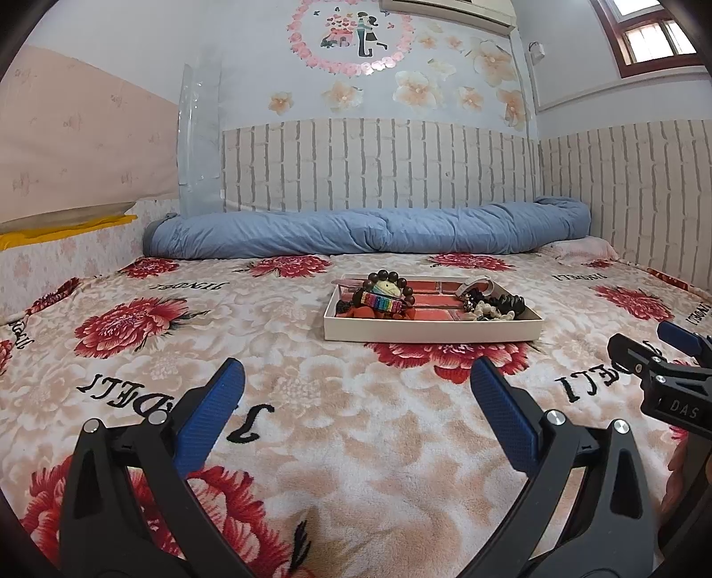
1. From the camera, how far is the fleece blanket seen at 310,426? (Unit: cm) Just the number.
22.0
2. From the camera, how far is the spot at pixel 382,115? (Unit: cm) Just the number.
121.7
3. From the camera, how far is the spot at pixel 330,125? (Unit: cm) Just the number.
122.1
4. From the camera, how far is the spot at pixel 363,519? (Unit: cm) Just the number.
12.7
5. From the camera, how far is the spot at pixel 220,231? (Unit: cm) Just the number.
92.4
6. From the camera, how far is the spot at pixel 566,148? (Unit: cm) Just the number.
103.4
